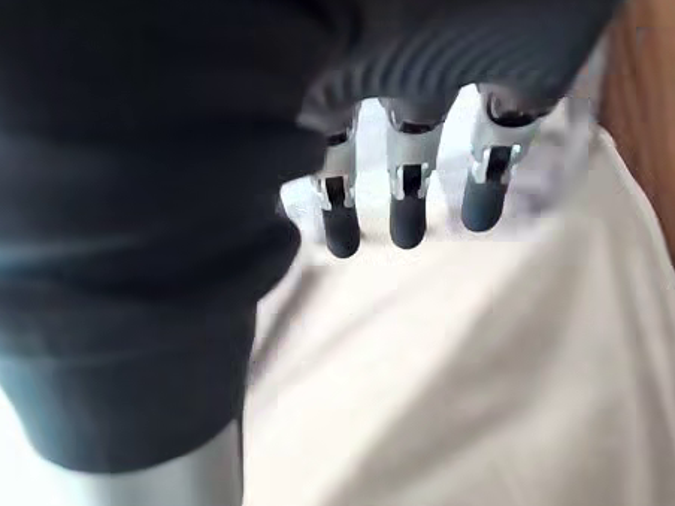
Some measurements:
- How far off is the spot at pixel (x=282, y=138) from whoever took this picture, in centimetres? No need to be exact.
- 6 centimetres.
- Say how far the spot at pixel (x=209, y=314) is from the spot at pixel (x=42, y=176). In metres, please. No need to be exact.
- 0.02 metres.
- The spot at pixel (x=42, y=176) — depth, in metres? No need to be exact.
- 0.05 metres.
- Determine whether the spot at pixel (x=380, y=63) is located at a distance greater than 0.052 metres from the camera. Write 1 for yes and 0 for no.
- 1
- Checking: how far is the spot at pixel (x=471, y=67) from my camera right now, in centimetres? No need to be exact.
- 9 centimetres.
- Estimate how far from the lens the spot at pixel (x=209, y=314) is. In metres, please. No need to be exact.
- 0.06 metres.
